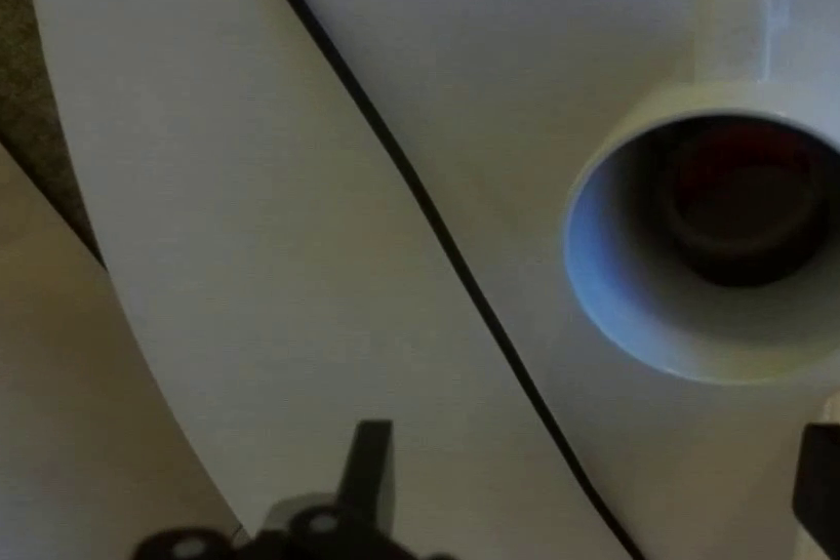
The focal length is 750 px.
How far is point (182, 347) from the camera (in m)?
0.524
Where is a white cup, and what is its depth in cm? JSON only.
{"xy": [719, 334], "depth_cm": 22.4}
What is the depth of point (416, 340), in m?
0.421
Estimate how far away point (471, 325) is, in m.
0.396
